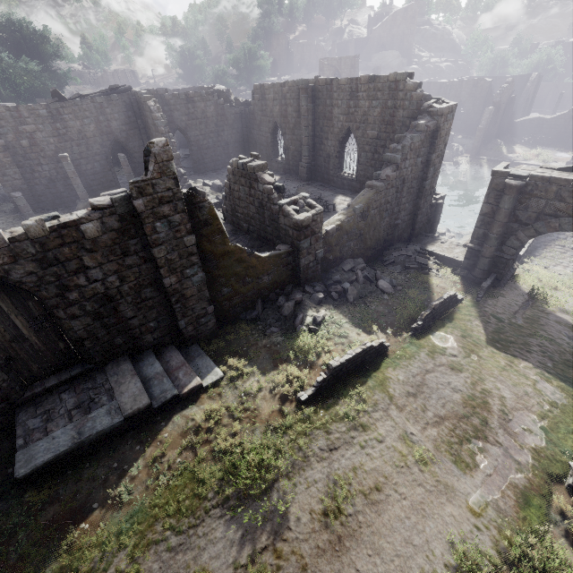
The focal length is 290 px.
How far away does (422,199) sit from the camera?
17156 mm

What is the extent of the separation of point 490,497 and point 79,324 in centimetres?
1156

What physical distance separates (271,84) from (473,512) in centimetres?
2786

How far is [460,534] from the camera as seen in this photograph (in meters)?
6.09

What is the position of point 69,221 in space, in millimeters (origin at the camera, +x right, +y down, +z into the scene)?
(-5408, -1617, 7137)

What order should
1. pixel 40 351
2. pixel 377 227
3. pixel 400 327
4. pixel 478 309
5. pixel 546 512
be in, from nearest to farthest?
pixel 546 512 → pixel 40 351 → pixel 400 327 → pixel 478 309 → pixel 377 227

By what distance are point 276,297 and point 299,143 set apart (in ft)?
54.2

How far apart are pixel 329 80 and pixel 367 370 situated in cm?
1885

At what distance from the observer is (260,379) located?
31.6 feet

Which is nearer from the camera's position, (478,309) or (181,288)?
(181,288)

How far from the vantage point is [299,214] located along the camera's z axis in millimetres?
11781

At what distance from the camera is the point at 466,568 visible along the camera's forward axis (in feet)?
18.3

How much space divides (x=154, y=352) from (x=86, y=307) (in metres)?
2.83

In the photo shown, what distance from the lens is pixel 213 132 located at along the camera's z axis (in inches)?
1072

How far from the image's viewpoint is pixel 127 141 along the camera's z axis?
76.7 ft

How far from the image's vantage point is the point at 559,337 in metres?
11.4

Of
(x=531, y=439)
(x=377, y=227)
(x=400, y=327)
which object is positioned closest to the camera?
(x=531, y=439)

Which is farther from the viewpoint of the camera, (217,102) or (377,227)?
(217,102)

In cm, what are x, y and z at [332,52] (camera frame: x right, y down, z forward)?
(1218, -6185, 7569)

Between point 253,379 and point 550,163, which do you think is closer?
point 253,379

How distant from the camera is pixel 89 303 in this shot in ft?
27.2

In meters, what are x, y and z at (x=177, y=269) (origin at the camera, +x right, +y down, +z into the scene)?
(-3.49, -0.56, 9.20)

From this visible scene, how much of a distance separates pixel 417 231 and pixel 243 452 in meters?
16.9
